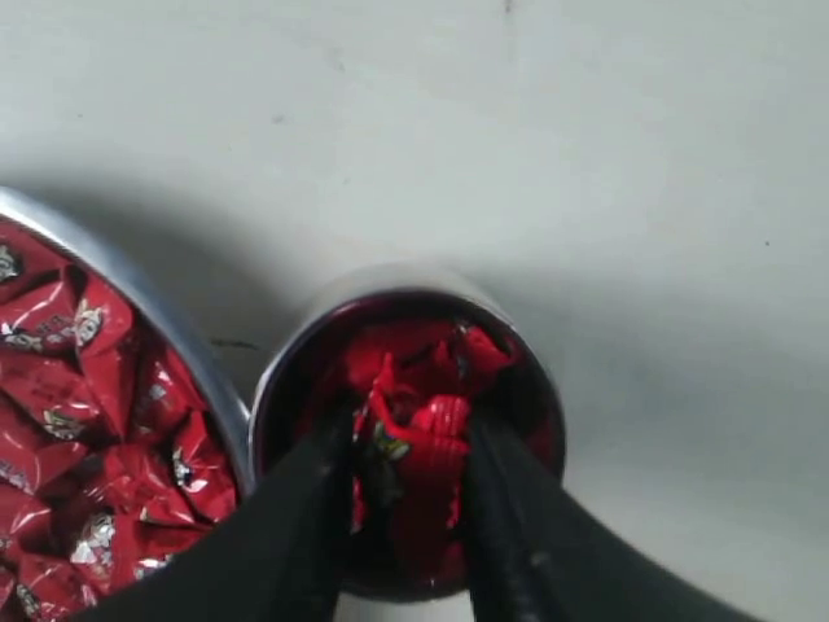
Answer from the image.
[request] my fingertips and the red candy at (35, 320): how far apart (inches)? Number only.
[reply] 5.0
